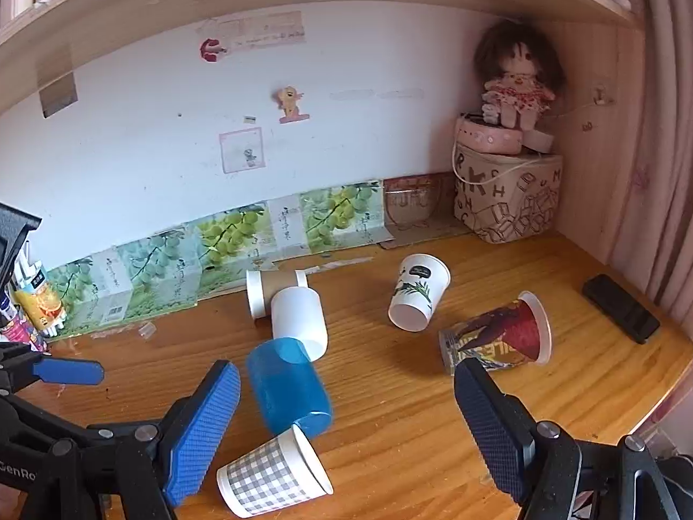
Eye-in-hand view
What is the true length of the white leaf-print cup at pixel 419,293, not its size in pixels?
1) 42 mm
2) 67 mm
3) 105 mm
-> 3
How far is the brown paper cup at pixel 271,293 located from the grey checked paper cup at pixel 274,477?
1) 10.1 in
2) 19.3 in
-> 1
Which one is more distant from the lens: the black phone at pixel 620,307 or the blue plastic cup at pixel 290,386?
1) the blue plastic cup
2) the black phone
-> 2
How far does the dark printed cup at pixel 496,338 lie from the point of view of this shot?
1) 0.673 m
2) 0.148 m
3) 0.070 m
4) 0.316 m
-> 4
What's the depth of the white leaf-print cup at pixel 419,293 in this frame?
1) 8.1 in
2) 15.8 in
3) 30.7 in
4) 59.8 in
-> 2
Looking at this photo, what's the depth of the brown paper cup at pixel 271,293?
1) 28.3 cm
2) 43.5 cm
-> 2
